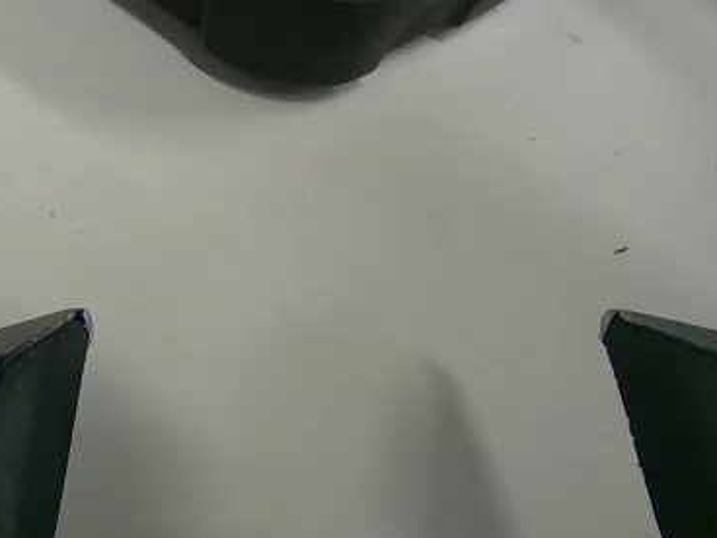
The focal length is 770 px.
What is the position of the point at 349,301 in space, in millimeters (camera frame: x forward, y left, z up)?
(138, 2, -6)

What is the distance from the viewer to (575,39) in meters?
0.21

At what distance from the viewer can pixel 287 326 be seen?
0.13 meters

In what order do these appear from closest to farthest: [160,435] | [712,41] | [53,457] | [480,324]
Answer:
1. [53,457]
2. [160,435]
3. [480,324]
4. [712,41]

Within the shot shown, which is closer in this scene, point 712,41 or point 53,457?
point 53,457

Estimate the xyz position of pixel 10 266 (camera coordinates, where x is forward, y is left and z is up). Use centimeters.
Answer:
(12.0, 5.6, 0.1)

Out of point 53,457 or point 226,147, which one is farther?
point 226,147

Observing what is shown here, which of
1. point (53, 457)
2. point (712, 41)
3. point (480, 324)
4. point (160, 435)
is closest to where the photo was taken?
point (53, 457)

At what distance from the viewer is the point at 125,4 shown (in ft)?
0.53

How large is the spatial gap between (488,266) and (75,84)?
8.8 centimetres

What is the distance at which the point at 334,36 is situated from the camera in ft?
0.51

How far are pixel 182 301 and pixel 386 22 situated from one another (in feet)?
0.24

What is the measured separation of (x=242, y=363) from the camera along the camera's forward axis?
12.4cm

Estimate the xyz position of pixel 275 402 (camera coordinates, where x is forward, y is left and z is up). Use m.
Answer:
(0.122, 0.013, -0.022)

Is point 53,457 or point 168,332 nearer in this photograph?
point 53,457

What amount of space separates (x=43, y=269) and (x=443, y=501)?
0.07 meters

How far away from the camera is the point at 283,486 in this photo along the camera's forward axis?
0.378 feet

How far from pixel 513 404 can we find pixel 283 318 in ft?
0.14

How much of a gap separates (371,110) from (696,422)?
0.10 metres

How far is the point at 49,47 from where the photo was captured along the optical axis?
151 millimetres

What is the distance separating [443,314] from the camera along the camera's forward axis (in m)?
0.14

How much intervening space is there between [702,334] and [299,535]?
0.201 ft

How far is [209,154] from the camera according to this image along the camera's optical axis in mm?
146
